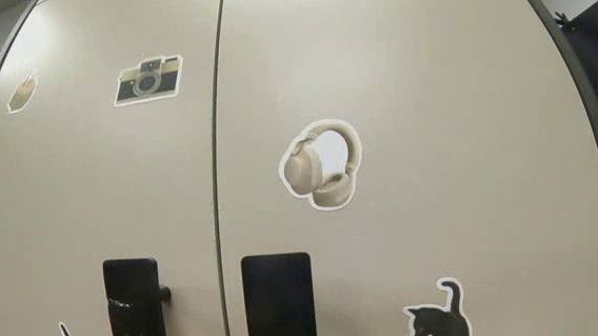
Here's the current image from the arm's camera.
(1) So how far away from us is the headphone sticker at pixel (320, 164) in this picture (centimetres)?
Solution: 18.3
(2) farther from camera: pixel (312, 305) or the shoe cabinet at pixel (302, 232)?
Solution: shoe cabinet at pixel (302, 232)
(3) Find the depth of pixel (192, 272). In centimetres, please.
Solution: 17.2
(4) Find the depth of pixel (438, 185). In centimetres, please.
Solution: 17.4
